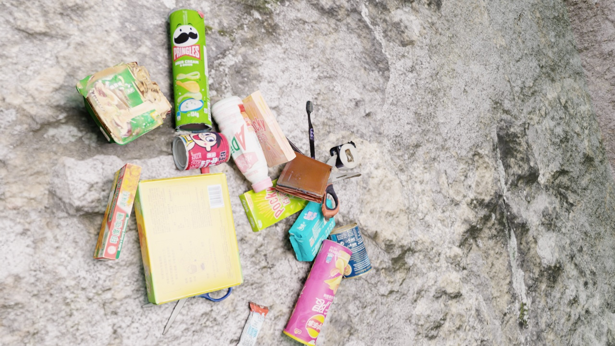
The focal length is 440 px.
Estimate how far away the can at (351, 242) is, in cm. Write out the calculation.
Edges: (341, 226), (359, 276)
Real size ≈ 12.2 cm
Size in the image = √((359 − 341)² + (276 − 226)²) = 53 px
Depth = focal length × real size / size in the image = 440 × 12.2 / 53 = 101.3 cm
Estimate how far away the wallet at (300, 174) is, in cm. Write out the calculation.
Edges: (282, 170), (327, 185)
Real size ≈ 10.1 cm
Size in the image = √((327 − 282)² + (185 − 170)²) = 47 px
Depth = focal length × real size / size in the image = 440 × 10.1 / 47 = 94.6 cm
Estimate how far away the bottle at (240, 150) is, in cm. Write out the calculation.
Edges: (222, 99), (263, 189)
Real size ≈ 20.2 cm
Size in the image = √((263 − 222)² + (189 − 99)²) = 99 px
Depth = focal length × real size / size in the image = 440 × 20.2 / 99 = 89.8 cm
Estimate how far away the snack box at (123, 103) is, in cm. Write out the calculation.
Edges: (104, 69), (143, 134)
Real size ≈ 13.0 cm
Size in the image = √((143 − 104)² + (134 − 69)²) = 76 px
Depth = focal length × real size / size in the image = 440 × 13.0 / 76 = 75.3 cm
